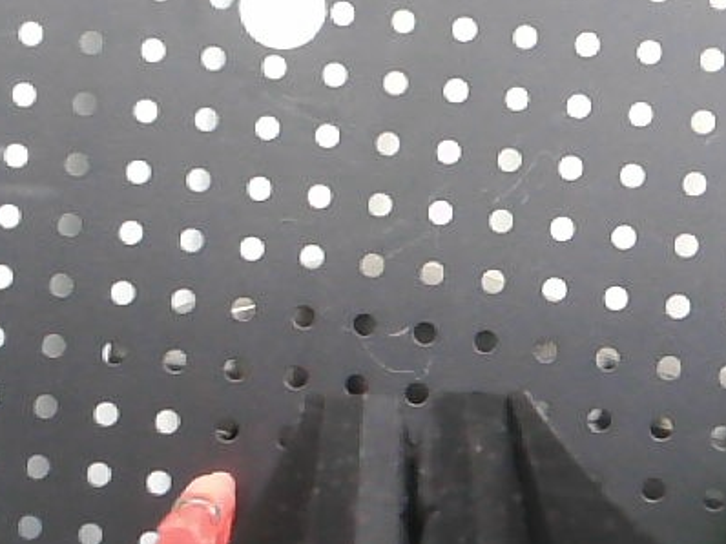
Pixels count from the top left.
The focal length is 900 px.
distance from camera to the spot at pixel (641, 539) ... 80mm
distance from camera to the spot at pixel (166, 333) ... 242mm
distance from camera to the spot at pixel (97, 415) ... 244mm
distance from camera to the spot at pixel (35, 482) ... 246mm
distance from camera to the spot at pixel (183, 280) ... 241mm
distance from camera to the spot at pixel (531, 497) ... 90mm
